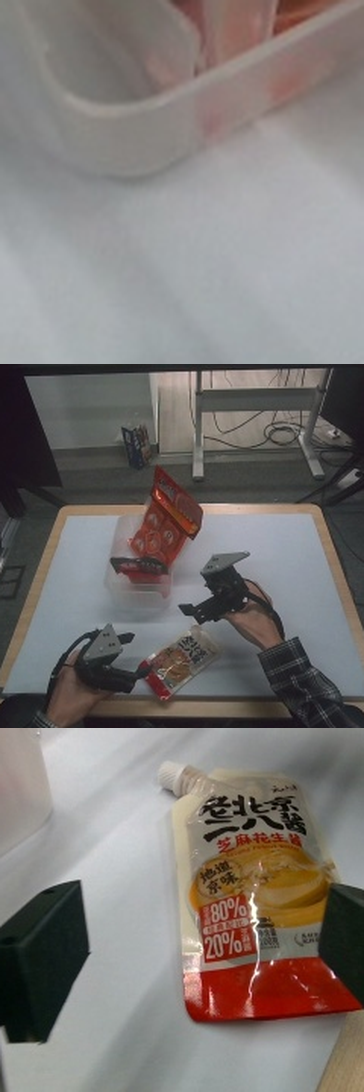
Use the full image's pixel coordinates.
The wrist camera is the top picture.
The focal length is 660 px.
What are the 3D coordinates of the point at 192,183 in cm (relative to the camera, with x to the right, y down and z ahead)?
(0.3, 0.0, 21.2)

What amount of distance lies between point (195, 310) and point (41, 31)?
0.389 feet

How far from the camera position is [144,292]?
0.194 metres

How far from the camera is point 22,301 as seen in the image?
19.1 centimetres

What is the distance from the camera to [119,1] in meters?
0.197

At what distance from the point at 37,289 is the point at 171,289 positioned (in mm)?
39

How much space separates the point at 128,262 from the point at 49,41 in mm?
92

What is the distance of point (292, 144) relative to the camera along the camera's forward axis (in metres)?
0.219

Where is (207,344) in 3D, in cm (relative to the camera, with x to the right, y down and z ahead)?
(0.6, 4.4, 18.7)

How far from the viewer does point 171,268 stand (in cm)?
19.8

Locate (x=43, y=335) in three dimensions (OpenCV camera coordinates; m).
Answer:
(-0.039, 0.043, 0.187)

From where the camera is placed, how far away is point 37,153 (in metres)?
0.216

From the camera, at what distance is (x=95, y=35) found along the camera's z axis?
23.9cm

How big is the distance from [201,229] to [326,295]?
0.040 meters

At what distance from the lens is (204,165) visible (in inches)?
8.46

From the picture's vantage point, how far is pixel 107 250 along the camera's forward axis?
20.0cm
